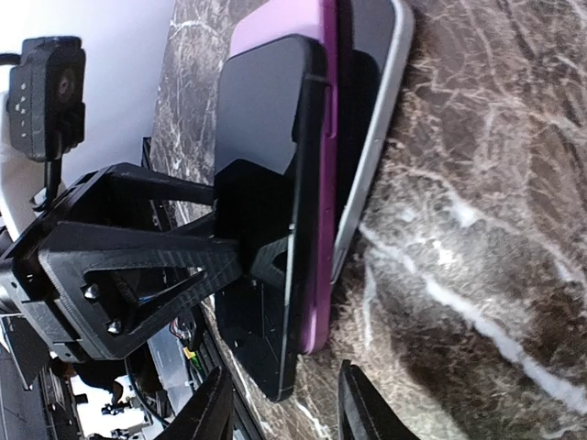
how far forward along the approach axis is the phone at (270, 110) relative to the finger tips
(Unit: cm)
~4.6 centimetres

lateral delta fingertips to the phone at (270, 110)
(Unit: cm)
Left 0.6 centimetres

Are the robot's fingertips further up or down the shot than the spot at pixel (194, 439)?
Up

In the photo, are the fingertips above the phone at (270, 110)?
No

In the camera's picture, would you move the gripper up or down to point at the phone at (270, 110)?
Up

